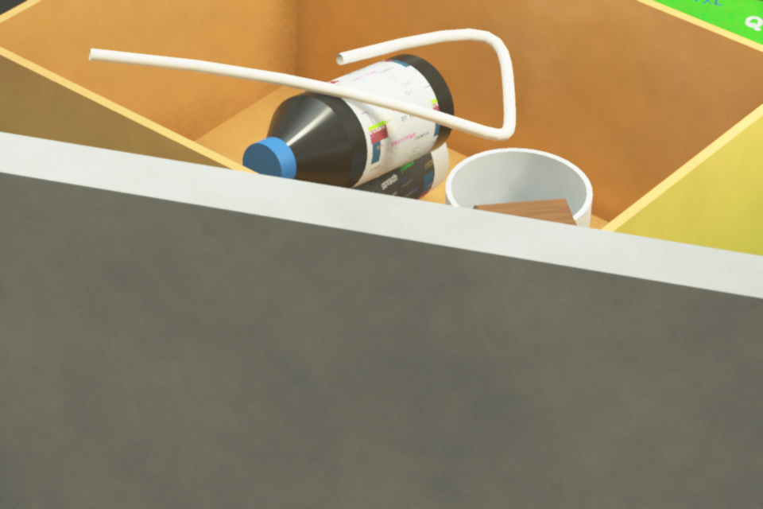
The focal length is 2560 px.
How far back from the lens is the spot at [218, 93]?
roughly 1.7 m
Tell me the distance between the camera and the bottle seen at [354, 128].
roughly 1.5 m
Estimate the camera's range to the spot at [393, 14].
roughly 1.7 m
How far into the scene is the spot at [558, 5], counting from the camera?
roughly 1.6 m
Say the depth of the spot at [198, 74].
roughly 1.7 m
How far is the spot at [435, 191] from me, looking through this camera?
roughly 1.7 m
